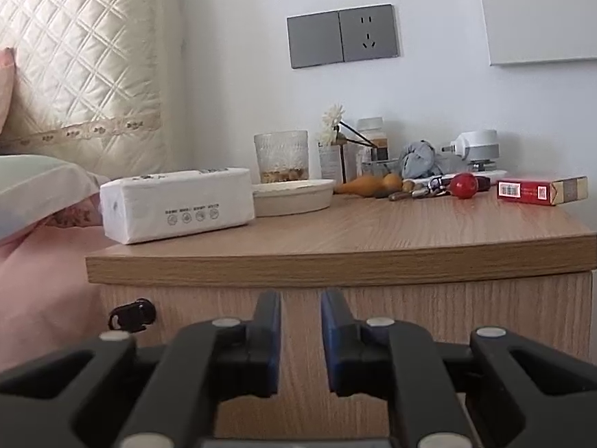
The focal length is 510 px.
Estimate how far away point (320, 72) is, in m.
0.795
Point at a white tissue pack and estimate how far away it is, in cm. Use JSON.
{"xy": [176, 203], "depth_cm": 45.8}
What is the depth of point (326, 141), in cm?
71.9
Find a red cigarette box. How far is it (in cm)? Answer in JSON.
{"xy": [542, 191], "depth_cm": 42.4}
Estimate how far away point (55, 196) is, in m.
0.547
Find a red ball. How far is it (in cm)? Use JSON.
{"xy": [462, 185], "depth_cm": 53.4}
